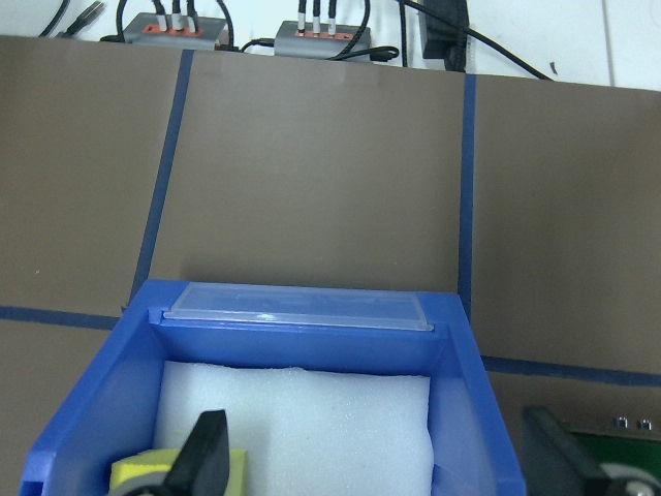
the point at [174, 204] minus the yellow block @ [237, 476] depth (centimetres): 10
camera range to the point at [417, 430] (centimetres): 29
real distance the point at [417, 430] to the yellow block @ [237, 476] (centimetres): 11
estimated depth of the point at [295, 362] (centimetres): 30
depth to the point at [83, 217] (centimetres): 37
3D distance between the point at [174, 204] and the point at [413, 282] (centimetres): 19
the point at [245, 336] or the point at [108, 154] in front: point at [245, 336]
